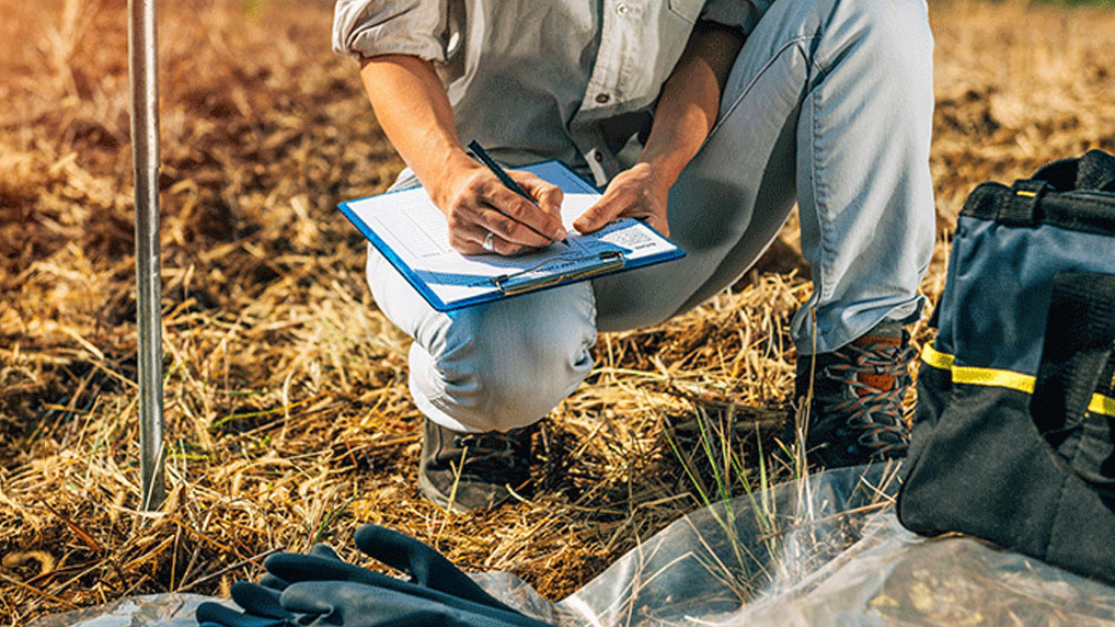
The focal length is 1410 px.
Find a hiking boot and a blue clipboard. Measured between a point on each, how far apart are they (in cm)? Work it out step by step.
Hiking boot: at (857, 399), depth ≈ 143.5 cm
Blue clipboard: at (515, 276), depth ≈ 126.7 cm
Offset across the image ≈ 37.7 cm
Depth offset = 143.5 − 126.7 = 16.8 cm
Straight-line distance = √(offset across the image² + depth offset²) = √(37.7² + 16.8²) = 41.3 cm
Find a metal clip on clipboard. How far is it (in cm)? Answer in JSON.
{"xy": [552, 280], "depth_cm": 126.6}
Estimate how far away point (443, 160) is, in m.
1.367
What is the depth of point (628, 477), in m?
1.560
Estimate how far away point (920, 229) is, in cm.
142.7
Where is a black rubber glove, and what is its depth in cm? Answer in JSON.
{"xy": [387, 554], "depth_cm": 120.8}
